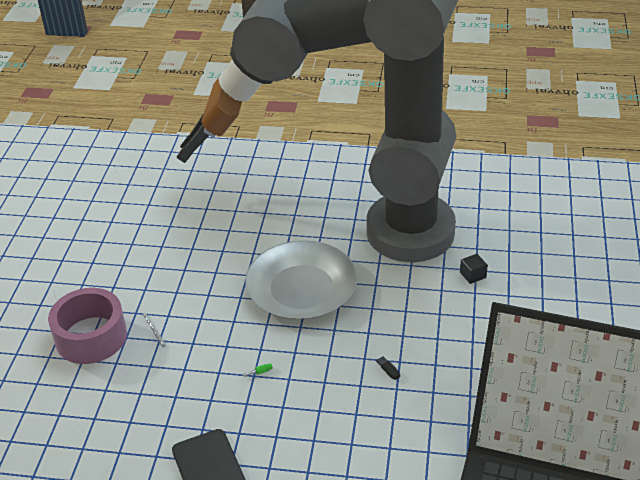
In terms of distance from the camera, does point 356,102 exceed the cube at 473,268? yep
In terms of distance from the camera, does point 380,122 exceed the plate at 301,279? yep
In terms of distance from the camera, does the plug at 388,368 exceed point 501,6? nope
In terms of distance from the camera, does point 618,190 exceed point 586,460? yep
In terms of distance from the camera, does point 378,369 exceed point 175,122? nope
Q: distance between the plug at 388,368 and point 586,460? 0.9 feet
